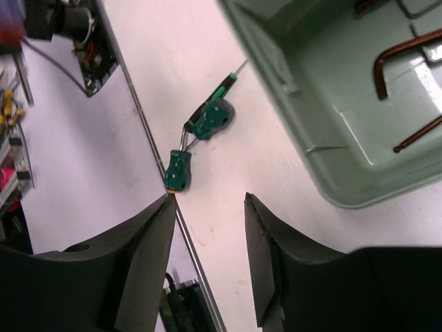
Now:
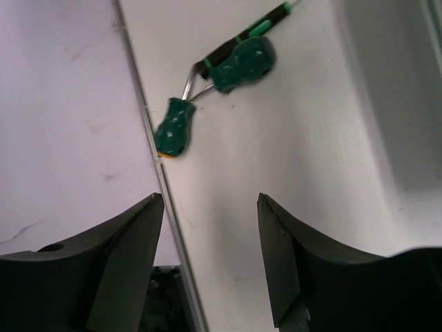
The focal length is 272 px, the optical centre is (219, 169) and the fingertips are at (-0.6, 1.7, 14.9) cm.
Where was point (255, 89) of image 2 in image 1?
[225, 133]
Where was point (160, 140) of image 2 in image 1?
[167, 181]
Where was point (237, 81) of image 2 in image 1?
[209, 130]
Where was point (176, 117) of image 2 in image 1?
[176, 162]
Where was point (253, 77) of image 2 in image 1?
[218, 125]
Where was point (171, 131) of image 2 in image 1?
[174, 173]
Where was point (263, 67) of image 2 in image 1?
[222, 117]
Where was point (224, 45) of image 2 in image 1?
[199, 108]
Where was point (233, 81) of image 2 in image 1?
[206, 131]
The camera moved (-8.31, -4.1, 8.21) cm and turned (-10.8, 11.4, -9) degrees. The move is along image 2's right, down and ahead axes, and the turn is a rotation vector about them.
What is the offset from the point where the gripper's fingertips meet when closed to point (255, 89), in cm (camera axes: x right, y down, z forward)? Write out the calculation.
Match in image 1: (225, 133)
Lens distortion: small
Without the rotation = (225, 133) rotated by (10.8, -11.4, 9) degrees = (180, 75)
Disparity in x = 180 - 255 = -75 px
Pixels from centre = 180 - 219 = -39 px
Depth = (focal length × move right - pixels from centre × move ahead) / disparity = (272 × (-8.31) - (-39) × 8.21) / (-75) = (-2260.32 - (-320.19)) / (-75) = -1940.13 / (-75) = 25.9 cm
Right of the camera = (x - centre x) × depth / focal length = (255 - 219) × 25.9 / 272 = 3.4 cm
Down from the camera = (y - centre y) × depth / focal length = (89 - 169) × 25.9 / 272 = -7.6 cm
From the fingertips = (right, down, depth) - fingertips = (3.4, -7.6, 25.9) - (-0.6, 1.7, 14.9) = (4.0, -9.3, 11.0) cm
If I closed now, would that point be between the fingertips? no
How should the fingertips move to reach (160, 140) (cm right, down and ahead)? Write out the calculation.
Match in image 1: (167, 181)
Lens distortion: small
Without the rotation = (167, 181) rotated by (10.8, -11.4, 9) degrees = (110, 115)
Disparity in x = 110 - 160 = -50 px
Pixels from centre = 110 - 219 = -109 px
Depth = (focal length × move right - pixels from centre × move ahead) / disparity = (272 × (-8.31) - (-109) × 8.21) / (-50) = (-2260.32 - (-894.89)) / (-50) = -1365.43 / (-50) = 27.3 cm
Right of the camera = (x - centre x) × depth / focal length = (160 - 219) × 27.3 / 272 = -5.9 cm
Down from the camera = (y - centre y) × depth / focal length = (140 - 169) × 27.3 / 272 = -2.9 cm
From the fingertips = (right, down, depth) - fingertips = (-5.9, -2.9, 27.3) - (-0.6, 1.7, 14.9) = (-5.3, -4.6, 12.4) cm
If I closed now, would that point be between the fingertips? no
